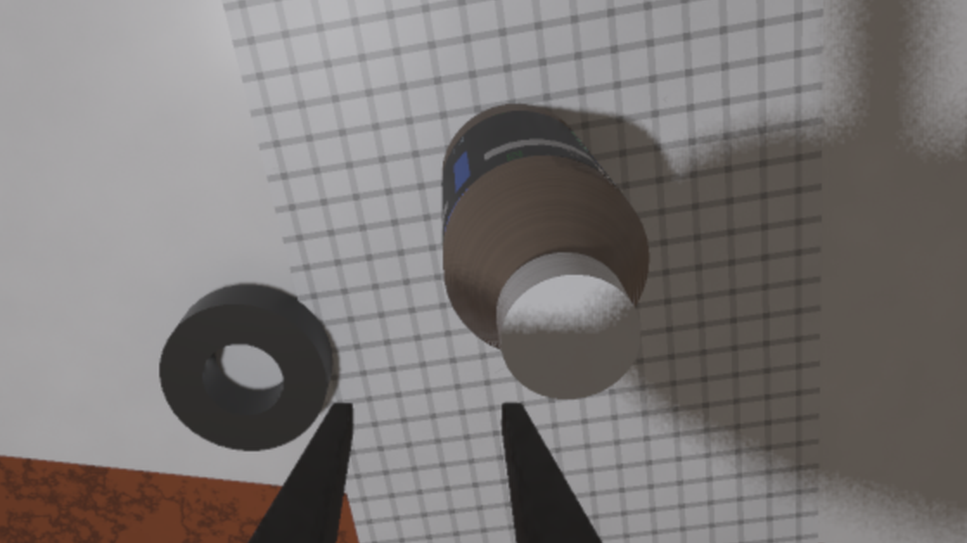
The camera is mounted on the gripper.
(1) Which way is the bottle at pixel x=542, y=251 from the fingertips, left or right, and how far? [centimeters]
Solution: 2.6 centimeters right
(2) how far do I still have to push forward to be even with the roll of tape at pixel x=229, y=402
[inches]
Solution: 5.8 inches
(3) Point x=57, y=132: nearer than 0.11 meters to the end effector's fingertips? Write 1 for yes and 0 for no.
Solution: 0
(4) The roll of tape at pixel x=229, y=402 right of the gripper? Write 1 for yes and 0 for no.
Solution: 0
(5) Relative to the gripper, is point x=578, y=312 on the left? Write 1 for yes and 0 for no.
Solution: 0
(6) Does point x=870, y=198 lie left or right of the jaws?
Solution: right
